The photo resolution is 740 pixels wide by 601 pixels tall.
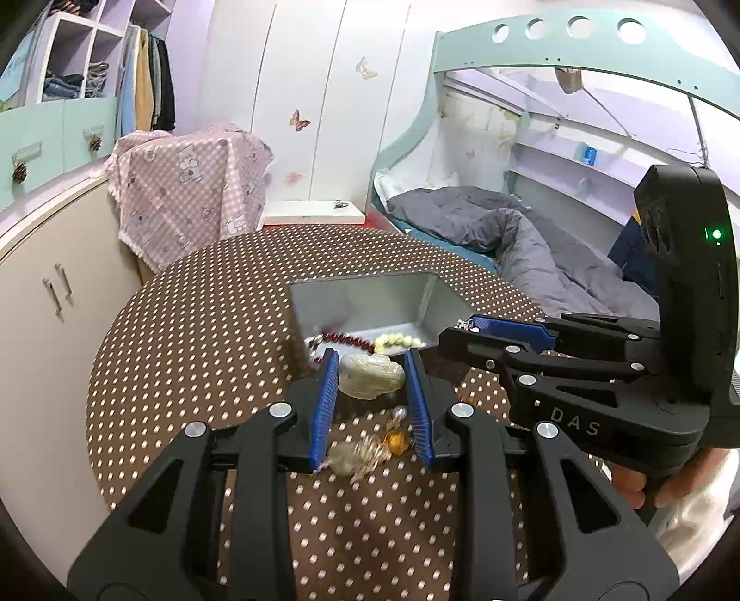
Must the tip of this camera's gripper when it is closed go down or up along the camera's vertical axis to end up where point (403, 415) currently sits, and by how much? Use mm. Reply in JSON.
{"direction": "down", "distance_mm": 63}

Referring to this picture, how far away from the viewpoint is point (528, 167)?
177.3 cm

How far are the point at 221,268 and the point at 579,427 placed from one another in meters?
0.387

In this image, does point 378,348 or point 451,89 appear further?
point 451,89

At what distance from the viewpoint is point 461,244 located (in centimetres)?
126.4

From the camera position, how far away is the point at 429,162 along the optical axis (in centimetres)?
175.9

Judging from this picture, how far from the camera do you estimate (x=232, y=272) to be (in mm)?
335

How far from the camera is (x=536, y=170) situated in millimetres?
1702

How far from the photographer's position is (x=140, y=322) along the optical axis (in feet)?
0.743

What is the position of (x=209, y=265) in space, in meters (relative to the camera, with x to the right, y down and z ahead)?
(-0.218, -0.028, 0.341)

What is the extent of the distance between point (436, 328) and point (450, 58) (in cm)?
168.3

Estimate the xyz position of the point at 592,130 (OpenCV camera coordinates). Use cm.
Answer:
(143.6, -101.2, 122.6)

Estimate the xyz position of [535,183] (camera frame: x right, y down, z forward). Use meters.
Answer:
(1.208, -0.754, 1.761)

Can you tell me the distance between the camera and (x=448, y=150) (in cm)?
175.1

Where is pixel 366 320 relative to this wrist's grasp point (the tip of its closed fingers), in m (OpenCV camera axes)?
(-0.004, -0.002, 0.146)

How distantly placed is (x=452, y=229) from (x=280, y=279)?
1.094m

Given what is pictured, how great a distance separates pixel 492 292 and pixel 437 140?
5.365 ft

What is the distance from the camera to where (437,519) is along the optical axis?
0.440ft

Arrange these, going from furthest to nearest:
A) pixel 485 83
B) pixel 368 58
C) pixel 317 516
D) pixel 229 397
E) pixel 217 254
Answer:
pixel 485 83, pixel 368 58, pixel 217 254, pixel 229 397, pixel 317 516

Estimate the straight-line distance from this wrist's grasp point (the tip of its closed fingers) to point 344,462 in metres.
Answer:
0.087

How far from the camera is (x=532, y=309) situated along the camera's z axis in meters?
0.374

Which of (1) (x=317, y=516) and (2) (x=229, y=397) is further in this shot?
(2) (x=229, y=397)

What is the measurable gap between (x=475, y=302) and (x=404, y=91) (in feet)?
5.335

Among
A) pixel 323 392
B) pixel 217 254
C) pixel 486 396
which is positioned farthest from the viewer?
pixel 217 254

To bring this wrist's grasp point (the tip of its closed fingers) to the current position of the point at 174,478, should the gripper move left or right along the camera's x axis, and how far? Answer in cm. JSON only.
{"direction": "left", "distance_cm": 4.9}

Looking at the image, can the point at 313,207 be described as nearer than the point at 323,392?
No

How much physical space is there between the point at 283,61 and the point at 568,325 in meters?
1.719
